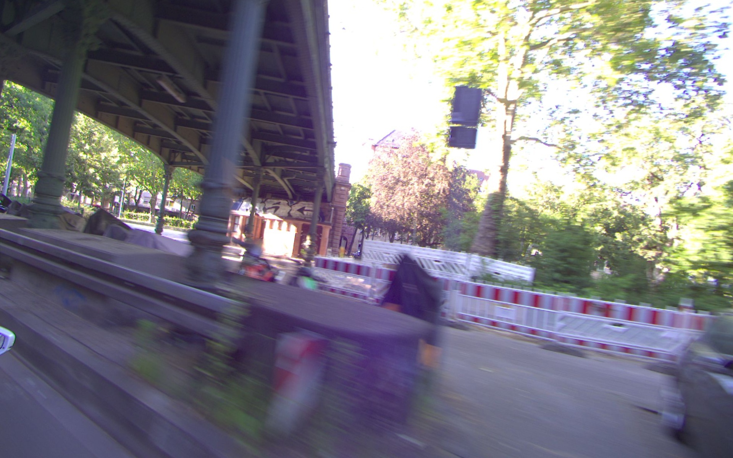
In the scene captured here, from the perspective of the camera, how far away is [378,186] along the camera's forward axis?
38.2 meters

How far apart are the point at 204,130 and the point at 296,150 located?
4119 mm

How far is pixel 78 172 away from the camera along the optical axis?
1060 inches

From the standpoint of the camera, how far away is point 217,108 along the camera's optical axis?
3.67 m

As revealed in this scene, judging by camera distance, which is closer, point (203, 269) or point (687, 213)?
point (203, 269)

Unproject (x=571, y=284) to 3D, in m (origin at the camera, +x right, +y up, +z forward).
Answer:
(6.32, -1.36, 11.73)

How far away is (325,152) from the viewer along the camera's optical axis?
16989mm

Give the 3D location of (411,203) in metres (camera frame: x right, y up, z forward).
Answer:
(3.89, 3.10, 33.56)

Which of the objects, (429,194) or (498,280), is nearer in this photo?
(498,280)

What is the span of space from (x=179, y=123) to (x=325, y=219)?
14.6m

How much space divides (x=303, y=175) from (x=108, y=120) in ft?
40.4

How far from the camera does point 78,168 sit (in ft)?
91.8

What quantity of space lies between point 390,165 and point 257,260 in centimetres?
3613

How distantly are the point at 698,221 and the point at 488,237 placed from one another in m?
6.07

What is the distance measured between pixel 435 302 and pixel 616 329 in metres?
8.21

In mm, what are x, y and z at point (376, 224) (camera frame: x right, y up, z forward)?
(858, 1523, 40101)

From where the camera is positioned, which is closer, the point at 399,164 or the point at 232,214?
the point at 232,214

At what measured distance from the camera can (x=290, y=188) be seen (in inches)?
1137

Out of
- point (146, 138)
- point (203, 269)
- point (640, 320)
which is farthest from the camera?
point (146, 138)

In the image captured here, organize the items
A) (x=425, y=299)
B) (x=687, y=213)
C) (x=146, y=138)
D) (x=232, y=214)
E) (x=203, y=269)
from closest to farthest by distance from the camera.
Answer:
1. (x=203, y=269)
2. (x=232, y=214)
3. (x=425, y=299)
4. (x=687, y=213)
5. (x=146, y=138)

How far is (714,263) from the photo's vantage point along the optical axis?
1063cm

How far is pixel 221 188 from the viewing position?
142 inches

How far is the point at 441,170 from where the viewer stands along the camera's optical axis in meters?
34.2
